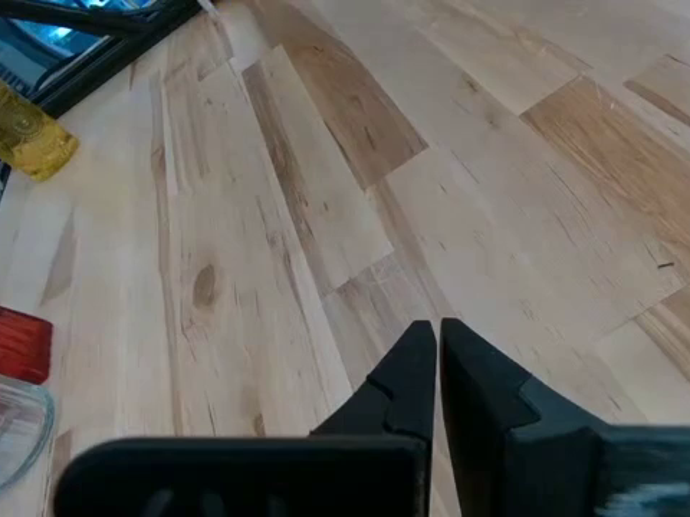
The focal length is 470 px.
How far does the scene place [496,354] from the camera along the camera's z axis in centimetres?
8.2

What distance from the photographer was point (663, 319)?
14.7 centimetres

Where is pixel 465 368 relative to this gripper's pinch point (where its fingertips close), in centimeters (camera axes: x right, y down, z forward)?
(-0.1, 0.0, -3.1)

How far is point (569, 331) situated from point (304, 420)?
0.372 feet

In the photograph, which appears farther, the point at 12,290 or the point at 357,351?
the point at 12,290

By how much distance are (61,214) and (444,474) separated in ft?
1.398

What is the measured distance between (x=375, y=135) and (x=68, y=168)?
37.6 centimetres

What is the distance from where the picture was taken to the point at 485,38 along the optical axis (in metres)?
0.276

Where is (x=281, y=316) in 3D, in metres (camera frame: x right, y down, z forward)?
(-0.031, 0.029, 0.239)

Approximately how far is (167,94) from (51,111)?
235 millimetres

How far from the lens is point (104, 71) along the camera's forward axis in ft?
1.985

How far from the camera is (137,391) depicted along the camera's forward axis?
264 mm

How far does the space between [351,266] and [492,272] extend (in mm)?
72

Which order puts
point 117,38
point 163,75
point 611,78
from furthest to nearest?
point 117,38 > point 163,75 > point 611,78

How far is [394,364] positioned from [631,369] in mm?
109

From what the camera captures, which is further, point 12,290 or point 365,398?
point 12,290

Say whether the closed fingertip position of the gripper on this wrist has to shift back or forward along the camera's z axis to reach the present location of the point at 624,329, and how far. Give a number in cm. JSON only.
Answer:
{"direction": "forward", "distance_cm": 4.4}

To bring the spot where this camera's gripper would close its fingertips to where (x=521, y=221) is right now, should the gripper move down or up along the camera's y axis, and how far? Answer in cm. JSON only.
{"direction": "up", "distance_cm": 3.4}

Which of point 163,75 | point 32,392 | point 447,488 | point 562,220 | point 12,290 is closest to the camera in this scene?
point 447,488

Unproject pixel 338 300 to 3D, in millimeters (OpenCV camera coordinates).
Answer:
(-2, 20, 225)

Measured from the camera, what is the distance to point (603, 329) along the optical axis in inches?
6.12

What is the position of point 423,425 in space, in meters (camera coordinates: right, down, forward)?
(0.010, 0.022, 0.060)

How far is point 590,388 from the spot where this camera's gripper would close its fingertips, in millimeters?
77

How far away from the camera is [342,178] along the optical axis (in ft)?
0.895

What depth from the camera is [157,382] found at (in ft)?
0.850

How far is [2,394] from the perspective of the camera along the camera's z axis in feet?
0.903
